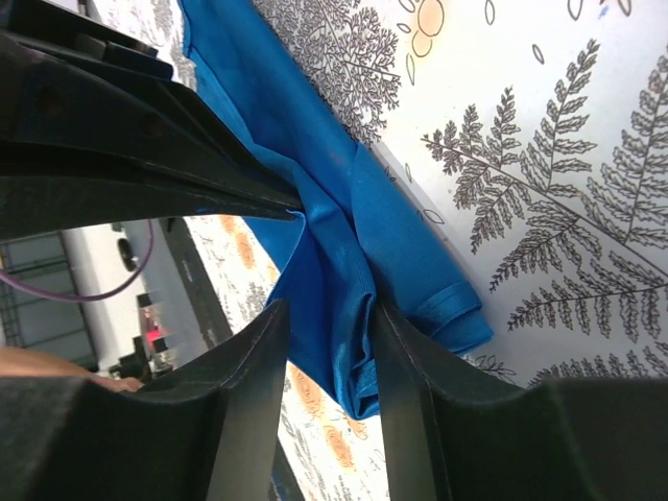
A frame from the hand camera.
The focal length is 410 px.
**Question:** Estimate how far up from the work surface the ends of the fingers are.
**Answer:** 3.1 centimeters

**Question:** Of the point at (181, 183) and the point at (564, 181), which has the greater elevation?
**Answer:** the point at (181, 183)

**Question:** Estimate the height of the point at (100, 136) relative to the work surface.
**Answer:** 8.8 centimeters

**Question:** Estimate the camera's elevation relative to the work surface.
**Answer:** 10.2 centimeters

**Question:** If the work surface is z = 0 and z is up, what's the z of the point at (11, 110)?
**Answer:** 10.7 centimeters

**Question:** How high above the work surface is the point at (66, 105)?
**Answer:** 9.5 centimeters

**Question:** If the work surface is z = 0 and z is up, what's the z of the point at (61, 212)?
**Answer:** 10.3 centimeters

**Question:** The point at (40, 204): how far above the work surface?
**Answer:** 10.8 centimeters

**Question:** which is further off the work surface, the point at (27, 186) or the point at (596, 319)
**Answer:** the point at (27, 186)

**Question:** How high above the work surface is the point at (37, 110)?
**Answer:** 10.2 centimeters

